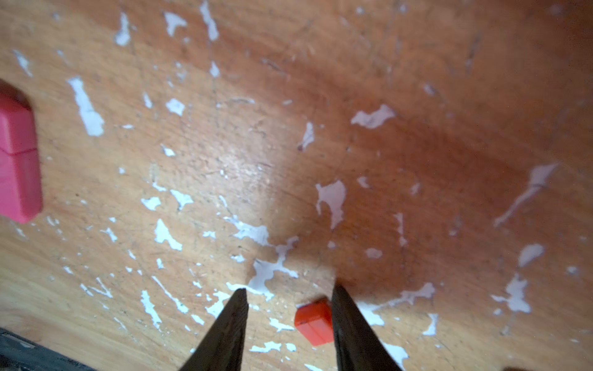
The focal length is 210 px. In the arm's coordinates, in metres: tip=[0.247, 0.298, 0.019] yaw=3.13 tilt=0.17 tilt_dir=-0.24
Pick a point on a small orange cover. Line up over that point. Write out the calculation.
Small orange cover: at (313, 321)
Going straight down, the gripper lands at: (293, 290)
Gap right in the image ≈ 0.011 m
Gap up in the image ≈ -0.010 m
Image right, in the arm's axes = (cos(yaw), sin(yaw)) = (cos(3.13), sin(3.13)) = (-1.000, 0.012)
Image up, in the arm's axes = (-sin(yaw), cos(yaw)) = (-0.012, -1.000)
Move = gap right × image right + gap up × image up = 0.011 × (-1.000, 0.012) + (-0.010) × (-0.012, -1.000) = (-0.011, 0.010) m
New position = tip + move = (0.247, 0.298) + (-0.011, 0.010) = (0.236, 0.308) m
Distance to move = √((-0.011)² + 0.010²) = 0.015 m
Lined up to begin with (within 0.02 m)? 0.015 < 0.02, so yes
